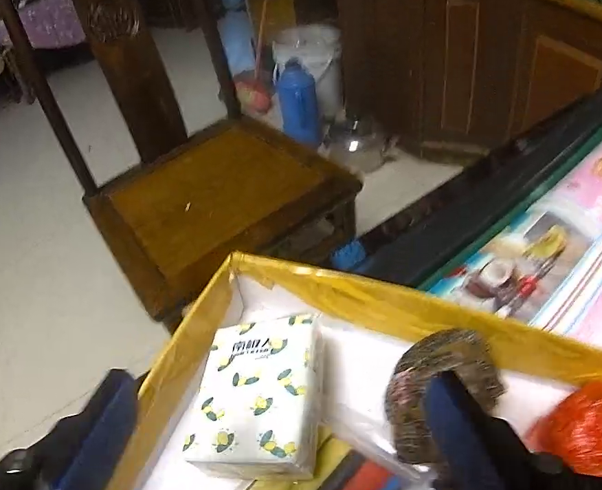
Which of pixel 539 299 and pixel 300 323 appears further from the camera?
pixel 539 299

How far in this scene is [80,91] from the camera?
262.7 cm

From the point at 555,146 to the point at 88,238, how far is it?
1.621 meters

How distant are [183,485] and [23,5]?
3627 mm

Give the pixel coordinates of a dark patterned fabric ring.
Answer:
(442, 362)

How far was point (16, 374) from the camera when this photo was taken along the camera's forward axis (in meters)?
1.133

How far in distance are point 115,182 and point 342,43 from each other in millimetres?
1118

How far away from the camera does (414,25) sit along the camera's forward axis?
1.228 m

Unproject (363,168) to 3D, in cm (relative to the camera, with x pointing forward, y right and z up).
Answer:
(154.7, 23.5, 28.3)

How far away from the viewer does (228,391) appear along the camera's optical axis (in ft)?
0.571

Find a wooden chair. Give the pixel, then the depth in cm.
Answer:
(220, 204), 76.5 cm

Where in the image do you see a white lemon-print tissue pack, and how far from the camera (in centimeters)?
(261, 396), 16.6 centimeters

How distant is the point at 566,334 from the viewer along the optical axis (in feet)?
0.705

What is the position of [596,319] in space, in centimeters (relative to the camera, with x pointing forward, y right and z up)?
(21.8, 18.9, -4.5)

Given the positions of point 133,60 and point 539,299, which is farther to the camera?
point 133,60

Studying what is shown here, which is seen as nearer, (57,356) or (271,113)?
(57,356)

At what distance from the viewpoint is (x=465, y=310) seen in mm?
181

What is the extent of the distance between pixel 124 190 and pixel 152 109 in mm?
182

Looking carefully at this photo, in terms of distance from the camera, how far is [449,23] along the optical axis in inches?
46.09

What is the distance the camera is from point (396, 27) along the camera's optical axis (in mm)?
1292

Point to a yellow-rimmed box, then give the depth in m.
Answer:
(357,283), 0.197 m
